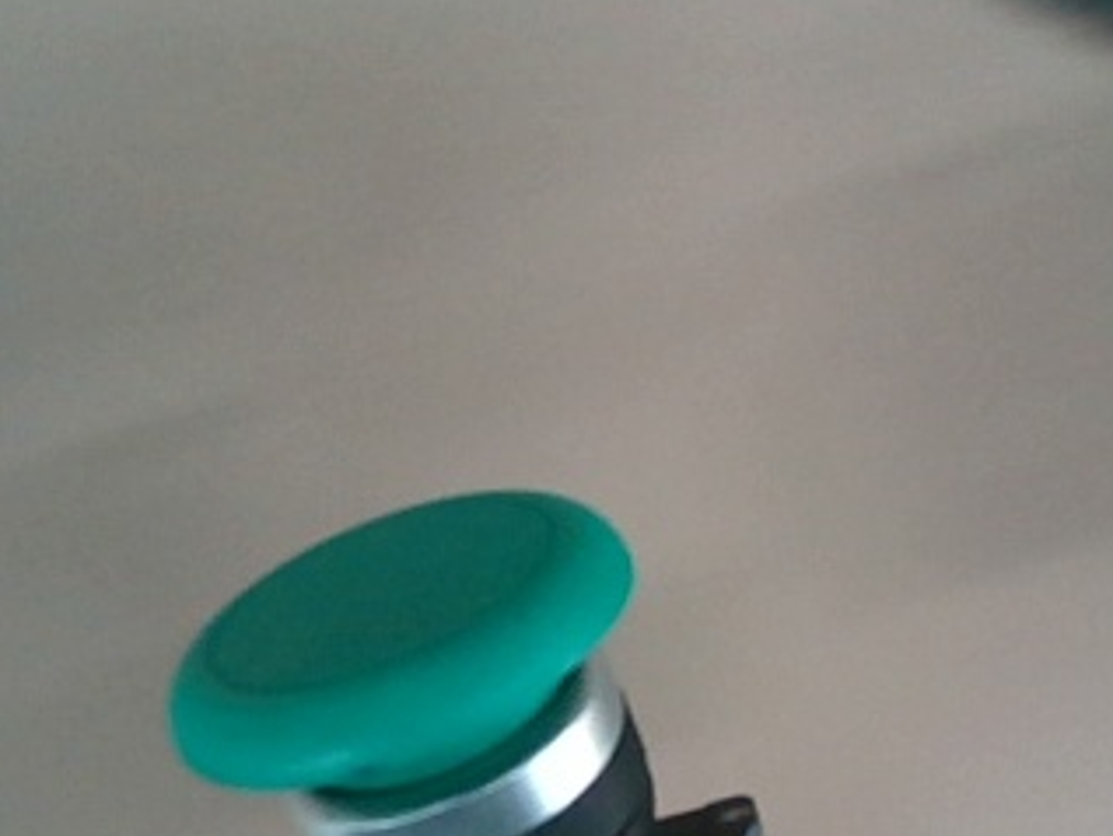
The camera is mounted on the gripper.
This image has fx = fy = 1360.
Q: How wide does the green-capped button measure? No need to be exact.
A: 0.04 m.
